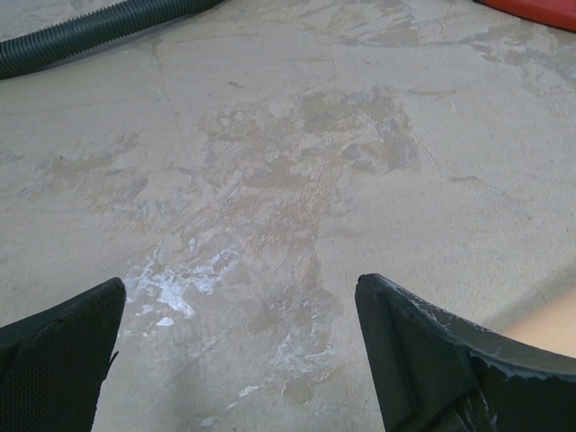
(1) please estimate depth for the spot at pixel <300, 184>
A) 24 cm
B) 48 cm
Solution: A)
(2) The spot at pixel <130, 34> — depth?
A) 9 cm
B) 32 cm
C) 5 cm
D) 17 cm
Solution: B)
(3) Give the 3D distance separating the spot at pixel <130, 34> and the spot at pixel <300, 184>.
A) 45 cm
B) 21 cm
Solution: B)
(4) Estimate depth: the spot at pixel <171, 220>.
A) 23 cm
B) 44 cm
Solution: A)
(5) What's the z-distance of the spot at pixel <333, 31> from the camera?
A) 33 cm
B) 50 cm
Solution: A)
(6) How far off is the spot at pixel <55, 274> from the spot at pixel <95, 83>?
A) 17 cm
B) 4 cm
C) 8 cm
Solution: A)
